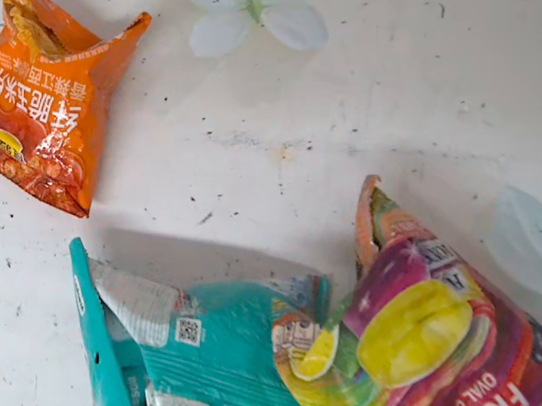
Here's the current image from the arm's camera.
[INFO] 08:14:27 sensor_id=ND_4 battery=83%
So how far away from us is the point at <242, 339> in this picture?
~28.2 cm

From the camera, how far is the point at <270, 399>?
~28.0 cm

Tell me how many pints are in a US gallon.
Eight pints

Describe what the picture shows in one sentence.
Three colourful snack packets, one orange, one teal and one multicoloured, lie on a white surface with a faint floral pattern and scattered dark specks.

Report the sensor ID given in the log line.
The sensor ID is ND_4.

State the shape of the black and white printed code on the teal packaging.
Square

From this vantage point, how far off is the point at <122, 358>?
~27.4 cm

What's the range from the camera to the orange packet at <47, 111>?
~30.4 cm

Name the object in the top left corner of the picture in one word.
Packet

